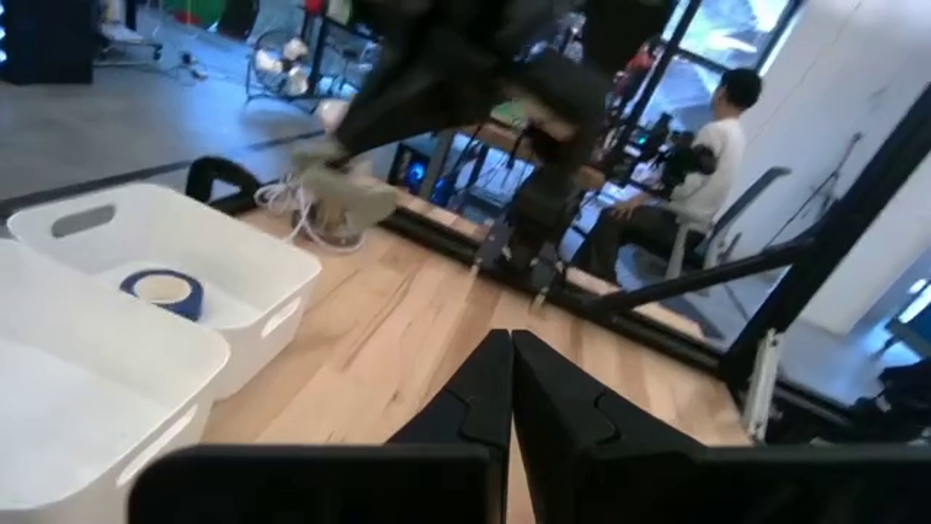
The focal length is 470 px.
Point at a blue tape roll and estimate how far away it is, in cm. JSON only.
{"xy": [166, 288], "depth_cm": 40.6}
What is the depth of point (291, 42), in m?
3.656
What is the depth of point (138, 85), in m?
3.176
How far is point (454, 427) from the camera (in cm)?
6.3
